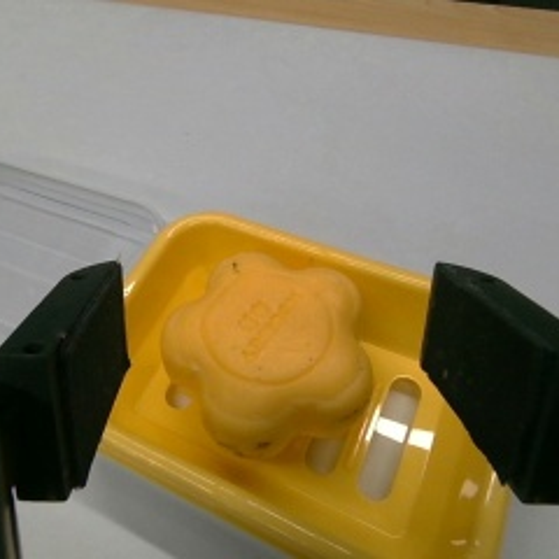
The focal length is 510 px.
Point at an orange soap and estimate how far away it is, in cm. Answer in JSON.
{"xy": [269, 355], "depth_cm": 14.3}
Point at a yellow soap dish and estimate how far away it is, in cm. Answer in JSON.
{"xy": [392, 464], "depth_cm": 16.0}
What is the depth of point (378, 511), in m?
0.15
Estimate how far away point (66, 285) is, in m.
0.09
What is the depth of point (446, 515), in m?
0.14
